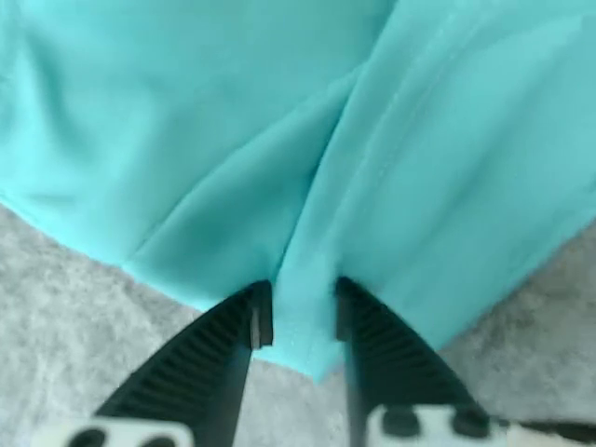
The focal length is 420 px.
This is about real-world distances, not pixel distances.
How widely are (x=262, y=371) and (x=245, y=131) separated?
0.075 m

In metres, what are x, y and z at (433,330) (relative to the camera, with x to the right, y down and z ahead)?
(0.043, 0.033, 0.127)

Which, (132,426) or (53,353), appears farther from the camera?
(53,353)

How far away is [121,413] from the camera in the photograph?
3.18 inches

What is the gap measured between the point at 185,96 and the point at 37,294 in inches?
2.83

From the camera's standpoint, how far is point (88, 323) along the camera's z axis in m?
0.129

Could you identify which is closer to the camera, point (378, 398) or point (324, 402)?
point (378, 398)

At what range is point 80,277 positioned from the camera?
0.400ft

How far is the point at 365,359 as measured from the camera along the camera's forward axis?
9.4 centimetres

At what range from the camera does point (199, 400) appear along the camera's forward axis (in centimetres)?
8.4

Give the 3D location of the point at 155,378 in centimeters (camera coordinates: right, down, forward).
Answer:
(-2.8, 3.3, 8.9)

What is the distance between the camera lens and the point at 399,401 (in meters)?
0.082

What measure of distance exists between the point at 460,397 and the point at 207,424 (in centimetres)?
4.9

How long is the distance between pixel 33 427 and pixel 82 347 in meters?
0.044

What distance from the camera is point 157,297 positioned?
12.6 centimetres

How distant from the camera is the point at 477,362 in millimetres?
132
